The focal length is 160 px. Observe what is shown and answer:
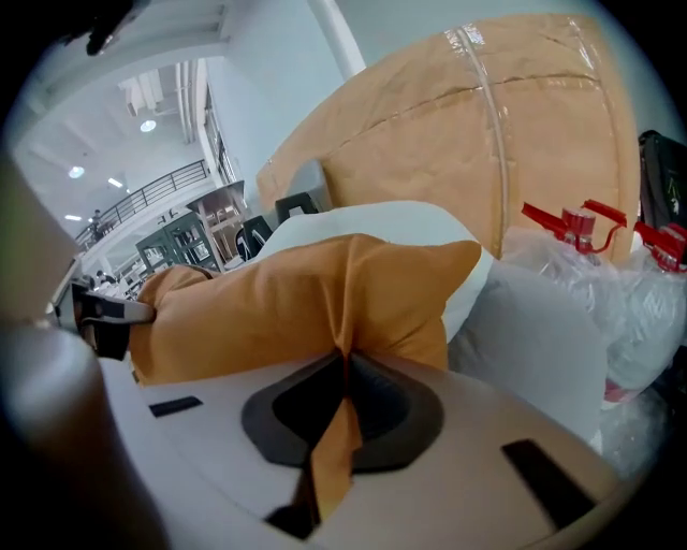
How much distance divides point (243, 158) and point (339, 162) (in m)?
1.657

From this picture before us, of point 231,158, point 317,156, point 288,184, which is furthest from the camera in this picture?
point 231,158

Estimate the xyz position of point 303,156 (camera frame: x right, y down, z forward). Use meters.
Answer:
(-0.211, -0.600, 0.721)

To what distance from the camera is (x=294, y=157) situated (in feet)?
2.519

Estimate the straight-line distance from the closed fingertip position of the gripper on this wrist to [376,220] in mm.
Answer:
201

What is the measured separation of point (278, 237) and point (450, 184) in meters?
0.484

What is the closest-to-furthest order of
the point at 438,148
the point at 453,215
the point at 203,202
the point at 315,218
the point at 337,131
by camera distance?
the point at 315,218
the point at 438,148
the point at 453,215
the point at 337,131
the point at 203,202

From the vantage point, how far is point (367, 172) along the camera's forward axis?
55.1 cm

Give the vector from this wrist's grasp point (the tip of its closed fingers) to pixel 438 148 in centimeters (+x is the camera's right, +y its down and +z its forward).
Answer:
(27.2, -40.0, 24.5)

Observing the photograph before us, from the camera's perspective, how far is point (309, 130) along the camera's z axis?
0.606m

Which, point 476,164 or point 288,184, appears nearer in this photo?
point 476,164

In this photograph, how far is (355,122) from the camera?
18.10 inches

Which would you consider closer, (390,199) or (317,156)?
(390,199)

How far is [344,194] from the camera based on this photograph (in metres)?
0.689

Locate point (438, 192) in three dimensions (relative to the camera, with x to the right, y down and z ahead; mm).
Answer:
(286, -240, 421)

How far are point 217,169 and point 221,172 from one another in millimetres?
573

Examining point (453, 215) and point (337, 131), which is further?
point (337, 131)

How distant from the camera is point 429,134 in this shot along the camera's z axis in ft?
1.126

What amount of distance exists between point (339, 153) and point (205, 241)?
1793mm

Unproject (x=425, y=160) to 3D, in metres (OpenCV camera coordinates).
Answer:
(0.242, -0.331, 0.395)

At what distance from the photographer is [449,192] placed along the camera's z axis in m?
0.399

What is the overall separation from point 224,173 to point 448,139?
19.077ft

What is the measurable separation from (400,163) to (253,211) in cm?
148.9

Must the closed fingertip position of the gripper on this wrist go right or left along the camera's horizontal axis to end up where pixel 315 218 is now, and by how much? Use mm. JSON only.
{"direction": "left", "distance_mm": 48}

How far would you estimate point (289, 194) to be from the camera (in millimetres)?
792

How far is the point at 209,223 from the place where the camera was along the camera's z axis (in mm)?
1229
